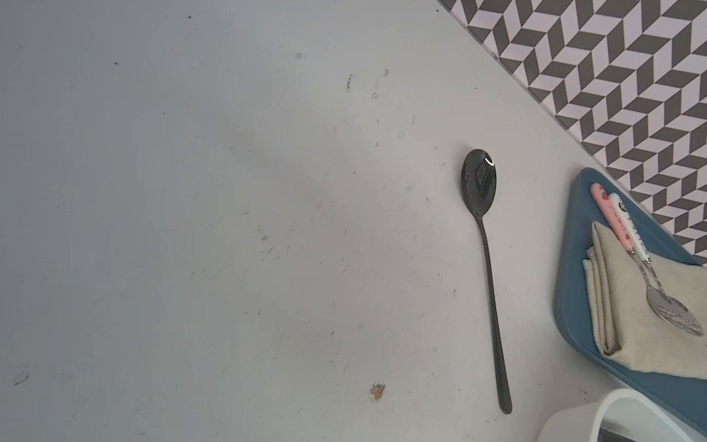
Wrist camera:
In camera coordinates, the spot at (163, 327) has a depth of 213 mm.
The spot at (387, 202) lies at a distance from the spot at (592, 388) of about 248 mm.
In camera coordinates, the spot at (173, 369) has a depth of 206 mm.
